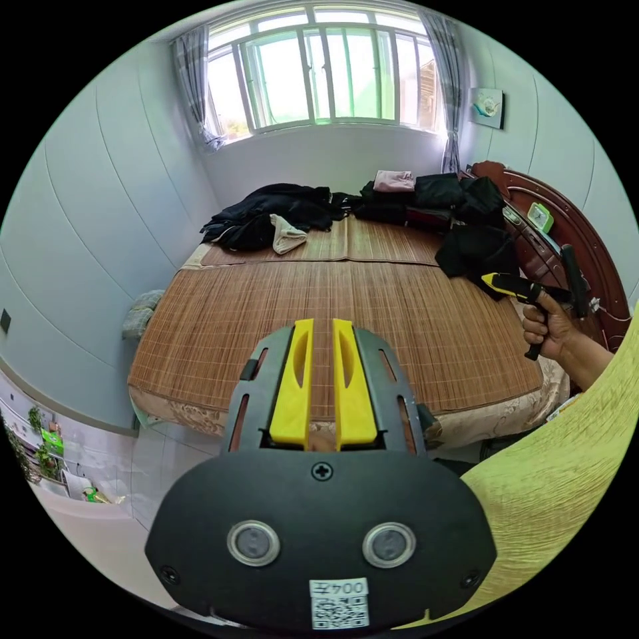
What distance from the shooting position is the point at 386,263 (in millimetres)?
839

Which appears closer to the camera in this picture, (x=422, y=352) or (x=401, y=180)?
(x=422, y=352)

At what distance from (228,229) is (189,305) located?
0.586 metres

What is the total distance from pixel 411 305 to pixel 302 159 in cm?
191.8

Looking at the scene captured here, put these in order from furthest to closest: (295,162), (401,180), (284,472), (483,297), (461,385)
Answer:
(295,162), (401,180), (483,297), (461,385), (284,472)

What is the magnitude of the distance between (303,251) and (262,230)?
10.86 inches

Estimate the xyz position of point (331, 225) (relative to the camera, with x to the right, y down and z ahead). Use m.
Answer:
(0.058, -0.608, 1.055)

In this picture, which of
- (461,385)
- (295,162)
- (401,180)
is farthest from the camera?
(295,162)

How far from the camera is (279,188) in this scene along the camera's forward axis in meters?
1.103

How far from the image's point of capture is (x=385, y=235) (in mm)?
974

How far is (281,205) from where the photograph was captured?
3.439ft

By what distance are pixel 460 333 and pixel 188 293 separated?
1281 mm

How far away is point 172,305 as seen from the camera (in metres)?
0.783

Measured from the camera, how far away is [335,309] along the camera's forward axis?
722 millimetres

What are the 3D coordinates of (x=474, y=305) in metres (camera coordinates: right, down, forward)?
(0.695, -0.089, 0.684)

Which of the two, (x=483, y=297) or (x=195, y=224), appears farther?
(x=195, y=224)

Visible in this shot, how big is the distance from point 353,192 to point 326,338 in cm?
187.2

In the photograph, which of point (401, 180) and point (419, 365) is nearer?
point (419, 365)

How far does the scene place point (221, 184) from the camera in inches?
65.71

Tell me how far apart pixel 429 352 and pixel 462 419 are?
0.259 metres

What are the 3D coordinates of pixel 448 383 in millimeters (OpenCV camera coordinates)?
(422, 192, 525)

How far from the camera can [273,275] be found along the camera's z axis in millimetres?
858

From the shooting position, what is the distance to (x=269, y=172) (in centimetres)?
159.9
